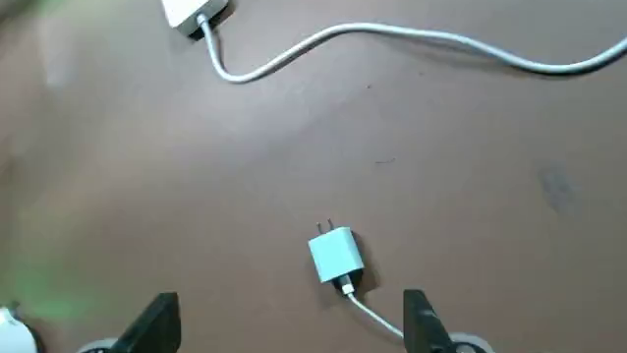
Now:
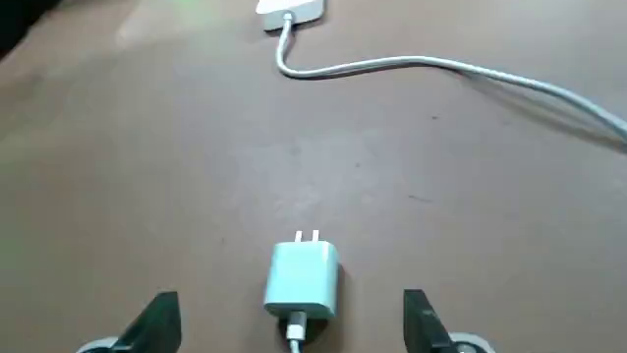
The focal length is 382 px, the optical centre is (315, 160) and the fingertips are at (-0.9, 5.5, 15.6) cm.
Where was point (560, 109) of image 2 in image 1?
[461, 49]
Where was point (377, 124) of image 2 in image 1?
[330, 107]
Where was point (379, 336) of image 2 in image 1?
[398, 265]
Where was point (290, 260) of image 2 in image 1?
[323, 248]
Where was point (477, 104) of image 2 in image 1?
[396, 62]
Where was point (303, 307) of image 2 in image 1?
[345, 274]
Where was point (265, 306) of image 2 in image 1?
[322, 283]
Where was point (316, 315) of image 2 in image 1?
[354, 272]
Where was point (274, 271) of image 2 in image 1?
[317, 260]
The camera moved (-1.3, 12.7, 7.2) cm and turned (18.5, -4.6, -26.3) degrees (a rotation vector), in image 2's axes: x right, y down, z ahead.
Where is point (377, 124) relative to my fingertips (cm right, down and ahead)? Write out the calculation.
Match in image 1: (330, 107)
Lens distortion: small
With the camera's turn undone = (330, 107) rotated by (-18.5, 4.6, 26.3) degrees = (354, 247)
Disparity in y = 247 - 124 = 123 px
Pixels from centre = 247 - 160 = 87 px
Depth = (focal length * move down - pixels from centre * move ahead) / disparity = (382 * 12.7 - 87 * 7.2) / 123 = (4851.4 - 626.4) / 123 = 4225 / 123 = 34.3 cm
Right of the camera = (x - centre x) * depth / focal length = (377 - 315) * 34.3 / 382 = 5.6 cm
Down from the camera = (y - centre y) * depth / focal length = (124 - 160) * 34.3 / 382 = -3.2 cm
From the fingertips = (right, down, depth) - fingertips = (5.6, -3.2, 34.3) - (-0.9, 5.5, 15.6) = (6.5, -8.7, 18.7) cm
Between the fingers? no
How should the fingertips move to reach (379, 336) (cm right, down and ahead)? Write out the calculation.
Match in image 1: (398, 265)
Lens distortion: small
With the camera's turn undone = (398, 265) rotated by (-18.5, 4.6, 26.3) degrees = (349, 457)
Disparity in y = 457 - 336 = 121 px
Pixels from centre = 457 - 160 = 297 px
Depth = (focal length * move down - pixels from centre * move ahead) / disparity = (382 * 12.7 - 297 * 7.2) / 121 = (4851.4 - 2138.4) / 121 = 2713 / 121 = 22.4 cm
Right of the camera = (x - centre x) * depth / focal length = (379 - 315) * 22.4 / 382 = 3.8 cm
Down from the camera = (y - centre y) * depth / focal length = (336 - 160) * 22.4 / 382 = 10.3 cm
From the fingertips = (right, down, depth) - fingertips = (3.8, 10.3, 22.4) - (-0.9, 5.5, 15.6) = (4.7, 4.8, 6.8) cm
Between the fingers? no
